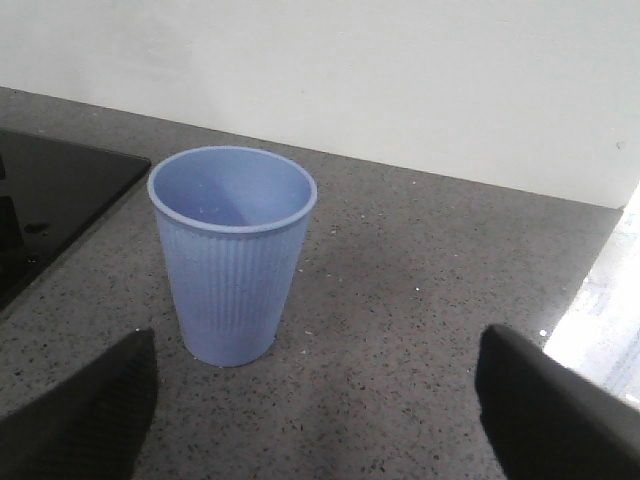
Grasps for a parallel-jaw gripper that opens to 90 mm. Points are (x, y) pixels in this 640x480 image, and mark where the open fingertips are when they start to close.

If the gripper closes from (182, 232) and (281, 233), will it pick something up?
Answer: No

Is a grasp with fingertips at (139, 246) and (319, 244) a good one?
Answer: Yes

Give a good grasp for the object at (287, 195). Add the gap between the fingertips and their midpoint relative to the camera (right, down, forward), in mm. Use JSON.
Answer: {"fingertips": [[143, 227], [316, 233]], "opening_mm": 90, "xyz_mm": [-48, 0, 260]}

